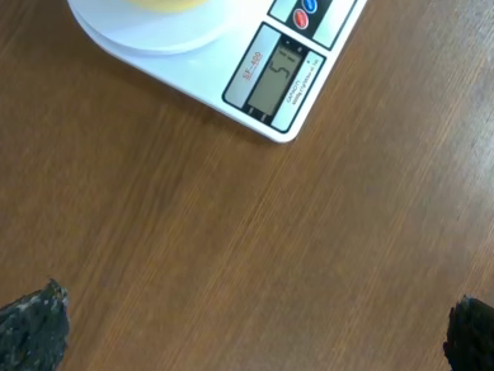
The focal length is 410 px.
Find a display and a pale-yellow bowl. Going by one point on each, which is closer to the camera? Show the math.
Display: at (285, 61), depth ≈ 30.8 cm
Pale-yellow bowl: at (175, 0), depth ≈ 25.6 cm
Comparison: 25.6 < 30.8
Answer: pale-yellow bowl
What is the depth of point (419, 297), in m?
0.31
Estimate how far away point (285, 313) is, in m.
0.31
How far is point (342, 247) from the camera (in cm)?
31.4
